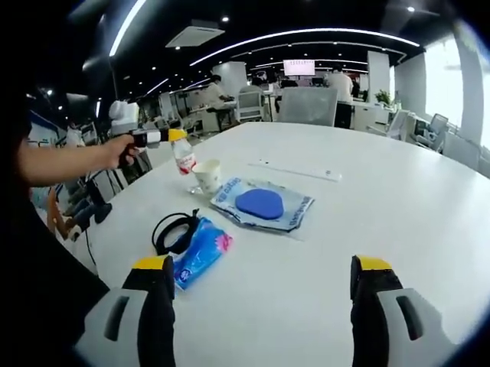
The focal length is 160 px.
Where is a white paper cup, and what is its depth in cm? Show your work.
Position in the image: (204, 179)
Endpoints: (196, 179), (221, 176)
Apparent size = sqrt((221 - 196)^2 + (179 - 176)^2) = 25 px
Real size ≈ 6.1 cm
Distance from the camera = focal length * real size / apparent size = 160 * 6.1 / 25 = 39.0 cm
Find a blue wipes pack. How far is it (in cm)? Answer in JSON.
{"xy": [254, 202], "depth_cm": 35.3}
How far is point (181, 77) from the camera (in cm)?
443.0
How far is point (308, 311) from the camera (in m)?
0.17
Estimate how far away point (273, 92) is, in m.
3.13
